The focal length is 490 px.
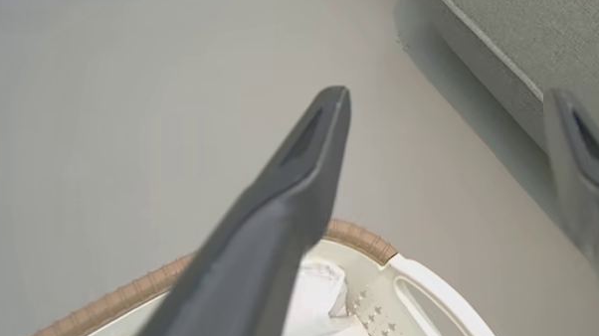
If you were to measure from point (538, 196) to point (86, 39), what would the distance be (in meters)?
0.474

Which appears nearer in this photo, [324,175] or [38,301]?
[324,175]

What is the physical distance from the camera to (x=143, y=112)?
47.9cm

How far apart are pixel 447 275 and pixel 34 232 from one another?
0.321 m

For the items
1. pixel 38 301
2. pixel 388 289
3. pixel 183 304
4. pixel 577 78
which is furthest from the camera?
pixel 38 301

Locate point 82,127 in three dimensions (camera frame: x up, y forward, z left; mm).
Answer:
(37, 466, 177)

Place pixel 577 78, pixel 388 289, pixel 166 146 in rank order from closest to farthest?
pixel 388 289 < pixel 577 78 < pixel 166 146

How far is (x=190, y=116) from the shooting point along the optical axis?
0.482 metres

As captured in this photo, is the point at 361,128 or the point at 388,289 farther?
the point at 361,128

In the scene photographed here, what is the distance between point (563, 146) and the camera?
84 millimetres

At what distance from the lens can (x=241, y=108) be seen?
49.2cm

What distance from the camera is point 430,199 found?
0.466 meters

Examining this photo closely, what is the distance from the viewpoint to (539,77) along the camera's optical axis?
38.3cm

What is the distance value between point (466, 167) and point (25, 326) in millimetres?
371

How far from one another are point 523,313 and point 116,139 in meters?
0.382

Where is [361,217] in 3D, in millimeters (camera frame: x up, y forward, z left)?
(-44, 450, -56)

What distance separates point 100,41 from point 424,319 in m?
0.402

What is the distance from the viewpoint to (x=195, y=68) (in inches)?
20.01

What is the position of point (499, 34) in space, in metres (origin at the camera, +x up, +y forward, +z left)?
(0.117, 0.400, -0.175)

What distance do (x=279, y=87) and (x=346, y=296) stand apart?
258 millimetres

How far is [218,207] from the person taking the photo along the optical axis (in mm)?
444

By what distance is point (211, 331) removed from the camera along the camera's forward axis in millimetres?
68

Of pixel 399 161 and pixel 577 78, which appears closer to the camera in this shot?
pixel 577 78
